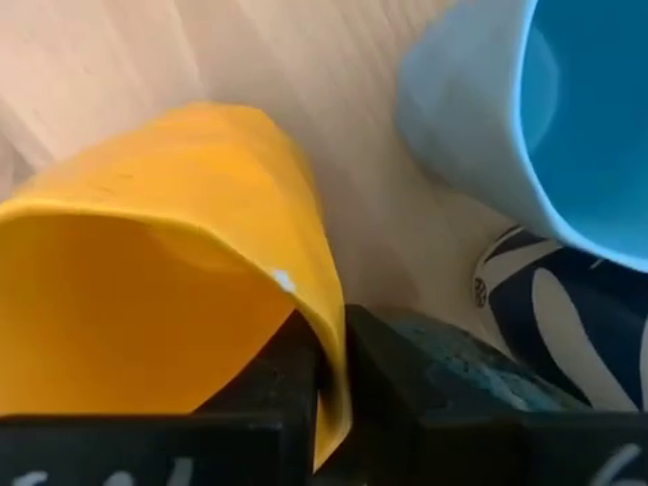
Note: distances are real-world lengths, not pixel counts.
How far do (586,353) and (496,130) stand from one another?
0.075 m

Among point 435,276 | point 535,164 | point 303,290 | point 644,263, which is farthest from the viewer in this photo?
point 435,276

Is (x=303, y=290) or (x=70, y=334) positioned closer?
(x=303, y=290)

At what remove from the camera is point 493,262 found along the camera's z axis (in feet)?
0.639

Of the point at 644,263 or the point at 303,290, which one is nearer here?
the point at 303,290

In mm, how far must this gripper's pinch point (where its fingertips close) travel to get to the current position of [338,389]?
25

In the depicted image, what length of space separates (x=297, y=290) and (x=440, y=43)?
10.3 centimetres

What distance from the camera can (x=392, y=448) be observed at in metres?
0.072

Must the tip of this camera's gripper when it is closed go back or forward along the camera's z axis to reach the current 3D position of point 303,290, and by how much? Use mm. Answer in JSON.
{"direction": "back", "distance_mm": 27}

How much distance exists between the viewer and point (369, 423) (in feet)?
0.279

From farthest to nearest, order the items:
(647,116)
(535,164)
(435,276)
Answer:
(435,276) → (535,164) → (647,116)

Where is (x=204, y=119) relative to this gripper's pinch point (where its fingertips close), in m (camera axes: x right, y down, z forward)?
(-0.041, -0.059, 0.030)

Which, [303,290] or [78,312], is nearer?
[303,290]

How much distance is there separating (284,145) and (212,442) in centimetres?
14.0

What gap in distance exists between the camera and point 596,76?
0.561 ft

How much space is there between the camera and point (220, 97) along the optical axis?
0.171m

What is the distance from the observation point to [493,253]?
20.0 cm

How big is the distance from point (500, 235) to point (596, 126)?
58mm

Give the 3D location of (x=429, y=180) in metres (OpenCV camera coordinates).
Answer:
(0.046, -0.027, 0.195)

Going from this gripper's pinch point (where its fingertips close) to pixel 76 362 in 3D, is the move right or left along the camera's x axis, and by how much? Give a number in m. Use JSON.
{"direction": "left", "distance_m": 0.073}

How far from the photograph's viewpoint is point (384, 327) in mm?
93

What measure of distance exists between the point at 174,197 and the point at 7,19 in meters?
0.133

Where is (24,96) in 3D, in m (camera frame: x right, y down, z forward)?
(-0.113, -0.056, 0.157)

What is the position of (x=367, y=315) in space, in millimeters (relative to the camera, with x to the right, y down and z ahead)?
(10, 16, 100)

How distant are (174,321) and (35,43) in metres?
0.115

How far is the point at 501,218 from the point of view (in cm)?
20.5

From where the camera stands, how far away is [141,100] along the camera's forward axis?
0.166 metres
